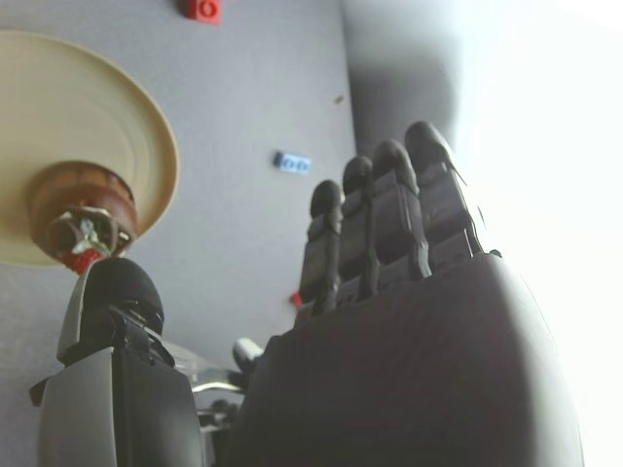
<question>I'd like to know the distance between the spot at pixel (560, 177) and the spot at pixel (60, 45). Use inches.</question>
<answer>16.1 inches</answer>
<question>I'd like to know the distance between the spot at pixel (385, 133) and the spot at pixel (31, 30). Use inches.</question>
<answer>11.7 inches</answer>
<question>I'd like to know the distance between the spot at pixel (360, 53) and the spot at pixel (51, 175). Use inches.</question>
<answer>11.0 inches</answer>
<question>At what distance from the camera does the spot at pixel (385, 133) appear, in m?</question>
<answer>0.360 metres</answer>
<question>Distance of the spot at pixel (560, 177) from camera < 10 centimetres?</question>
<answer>nope</answer>
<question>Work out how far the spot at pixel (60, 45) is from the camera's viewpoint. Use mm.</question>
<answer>180 millimetres</answer>
